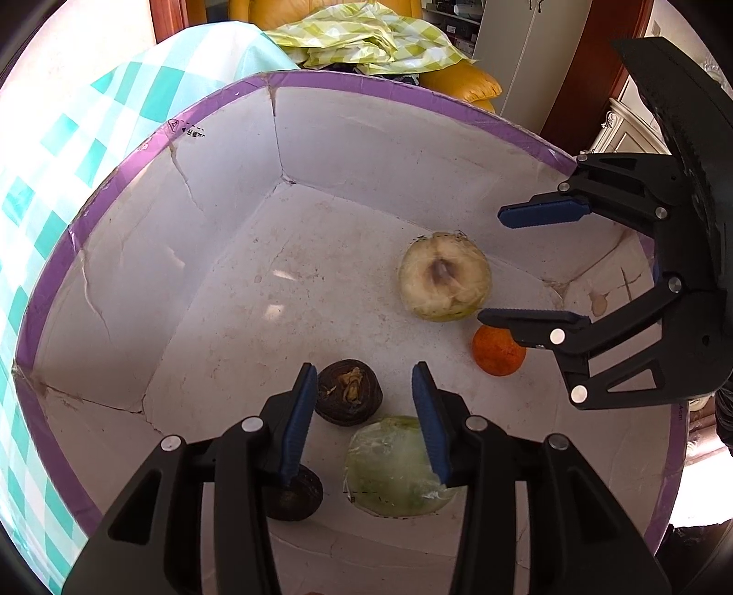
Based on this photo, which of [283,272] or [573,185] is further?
[283,272]

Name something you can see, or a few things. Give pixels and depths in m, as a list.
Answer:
- dark round fruit [348, 393]: 0.147 m
- white cardboard box [367, 98]: 0.157 m

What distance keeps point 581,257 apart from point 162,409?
0.342 meters

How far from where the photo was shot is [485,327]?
172 mm

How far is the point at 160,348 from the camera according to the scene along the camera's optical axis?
162 mm

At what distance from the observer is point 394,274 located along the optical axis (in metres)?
0.213

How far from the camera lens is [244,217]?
0.218 m

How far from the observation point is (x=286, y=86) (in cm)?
15.6

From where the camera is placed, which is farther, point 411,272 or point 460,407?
point 411,272

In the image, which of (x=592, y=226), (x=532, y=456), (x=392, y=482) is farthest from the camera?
(x=592, y=226)

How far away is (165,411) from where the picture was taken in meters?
0.148

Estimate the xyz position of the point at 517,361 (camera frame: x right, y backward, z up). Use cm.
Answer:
(9.5, -15.7, -4.0)

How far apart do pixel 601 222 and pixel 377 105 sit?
0.591ft

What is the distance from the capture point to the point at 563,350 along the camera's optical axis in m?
0.097

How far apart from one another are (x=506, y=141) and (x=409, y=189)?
0.088 metres

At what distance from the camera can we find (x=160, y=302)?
0.512 feet

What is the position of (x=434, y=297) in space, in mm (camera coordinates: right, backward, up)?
(42, -173, 0)

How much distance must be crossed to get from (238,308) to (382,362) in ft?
0.354
